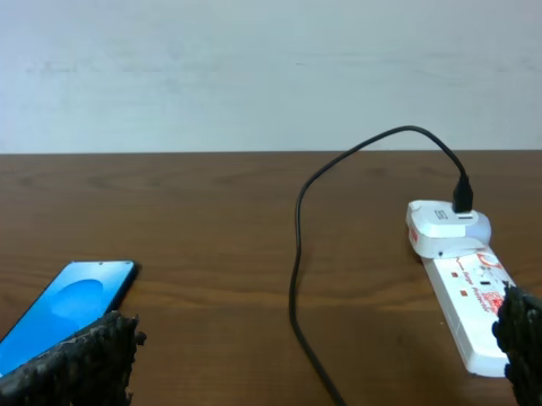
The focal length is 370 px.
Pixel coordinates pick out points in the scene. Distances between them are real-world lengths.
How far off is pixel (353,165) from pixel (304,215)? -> ~6.4 inches
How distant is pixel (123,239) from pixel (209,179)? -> ~6.3 inches
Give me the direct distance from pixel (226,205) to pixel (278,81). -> ~8.7 inches
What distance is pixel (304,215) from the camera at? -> ~17.8 inches
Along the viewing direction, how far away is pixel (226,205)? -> ~19.2 inches
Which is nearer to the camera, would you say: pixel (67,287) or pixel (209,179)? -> Pixel (67,287)
